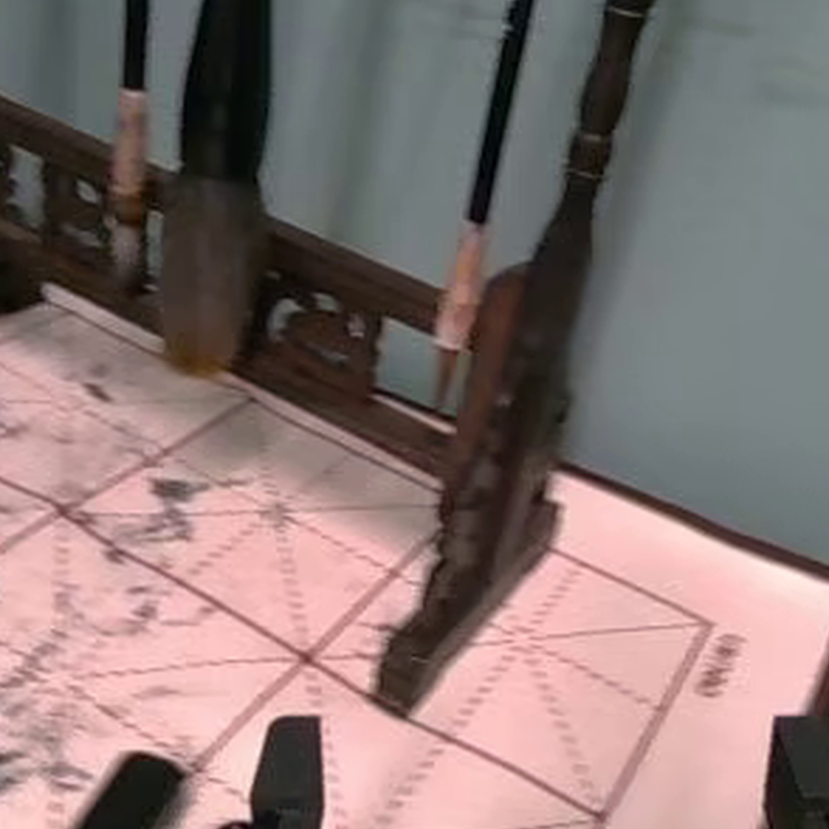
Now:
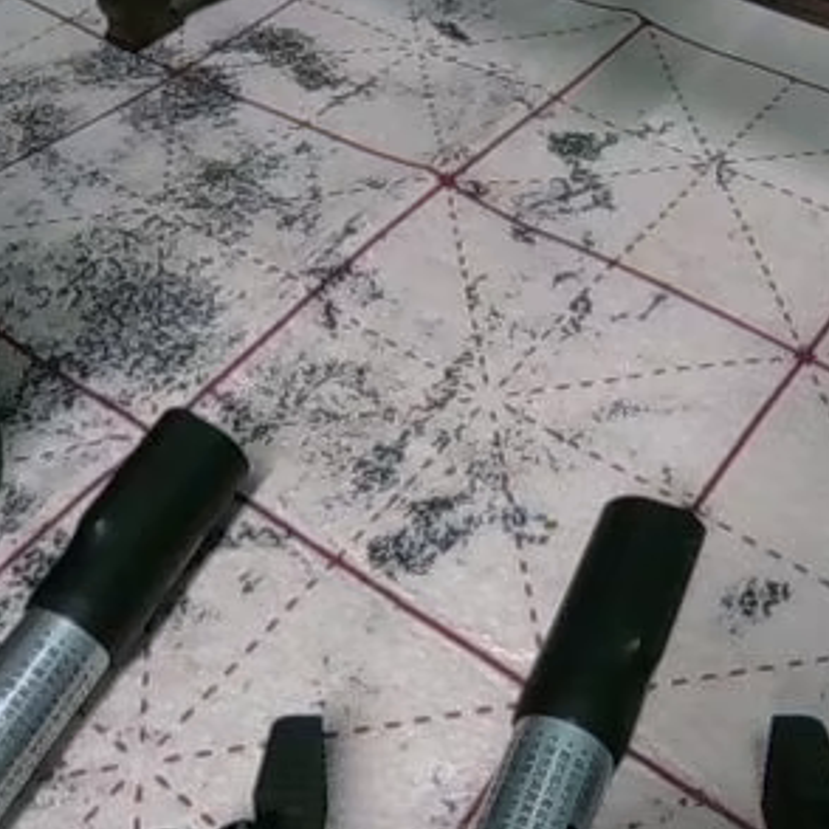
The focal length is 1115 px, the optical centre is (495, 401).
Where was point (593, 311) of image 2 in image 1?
[155, 617]
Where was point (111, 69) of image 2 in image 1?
out of view
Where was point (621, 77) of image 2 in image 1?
[223, 439]
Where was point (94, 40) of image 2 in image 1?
out of view
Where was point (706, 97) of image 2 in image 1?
[284, 460]
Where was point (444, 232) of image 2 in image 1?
[51, 551]
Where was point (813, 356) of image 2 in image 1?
[312, 658]
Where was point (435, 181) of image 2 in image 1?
[53, 511]
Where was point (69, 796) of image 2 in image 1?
out of view
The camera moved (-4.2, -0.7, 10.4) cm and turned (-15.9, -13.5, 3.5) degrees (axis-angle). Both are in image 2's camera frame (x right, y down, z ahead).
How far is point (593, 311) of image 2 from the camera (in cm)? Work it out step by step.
Same point in image 1: (155, 617)
Lens distortion: small
With the camera's turn undone = (155, 617) rotated by (15.9, 13.5, -3.5) degrees = (436, 312)
Parallax in x = 436 - 593 = -157 px
Pixels from centre = 436 - 495 = -59 px
Depth = (focal length · move right - pixels from centre · move ahead) / parallax = (1115 · (-4.2) - (-59) · 10.4) / (-157) = (-4683 - (-613.6)) / (-157) = -4069.4 / (-157) = 25.9 cm
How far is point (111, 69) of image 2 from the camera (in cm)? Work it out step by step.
Same point in image 1: out of view, so can't triangulate
Depth ≈ 32.4 cm
